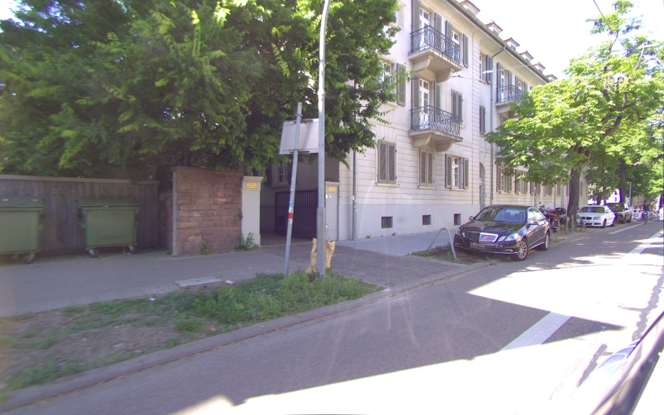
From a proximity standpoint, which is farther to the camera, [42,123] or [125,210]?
[125,210]

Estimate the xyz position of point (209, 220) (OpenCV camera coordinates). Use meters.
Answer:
(-3.11, 0.42, 9.01)

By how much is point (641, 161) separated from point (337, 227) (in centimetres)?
3234

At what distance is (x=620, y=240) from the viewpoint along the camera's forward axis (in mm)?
13853

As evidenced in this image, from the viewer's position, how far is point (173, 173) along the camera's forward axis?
865cm

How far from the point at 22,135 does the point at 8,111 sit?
1.45 feet

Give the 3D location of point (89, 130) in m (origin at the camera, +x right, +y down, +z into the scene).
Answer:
(-4.50, -1.34, 6.49)

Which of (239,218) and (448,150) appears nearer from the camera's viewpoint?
(239,218)

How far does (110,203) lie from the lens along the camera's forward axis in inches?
340

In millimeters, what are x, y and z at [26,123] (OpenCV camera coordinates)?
(-5805, -1480, 6621)

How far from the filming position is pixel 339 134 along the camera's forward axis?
10945mm

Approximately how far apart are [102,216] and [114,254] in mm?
1076

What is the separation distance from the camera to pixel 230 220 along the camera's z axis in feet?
30.9

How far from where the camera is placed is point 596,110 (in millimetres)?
16808

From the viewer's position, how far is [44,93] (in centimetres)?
595

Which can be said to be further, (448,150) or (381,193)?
(448,150)

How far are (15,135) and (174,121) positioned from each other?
110 inches

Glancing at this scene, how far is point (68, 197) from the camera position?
349 inches

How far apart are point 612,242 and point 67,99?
17012 mm

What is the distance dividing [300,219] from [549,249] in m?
8.81

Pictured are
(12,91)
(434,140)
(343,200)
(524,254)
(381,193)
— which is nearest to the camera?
(12,91)

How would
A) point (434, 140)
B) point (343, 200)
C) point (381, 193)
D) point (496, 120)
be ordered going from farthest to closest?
point (496, 120)
point (434, 140)
point (381, 193)
point (343, 200)

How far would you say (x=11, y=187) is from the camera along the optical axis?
26.6 ft
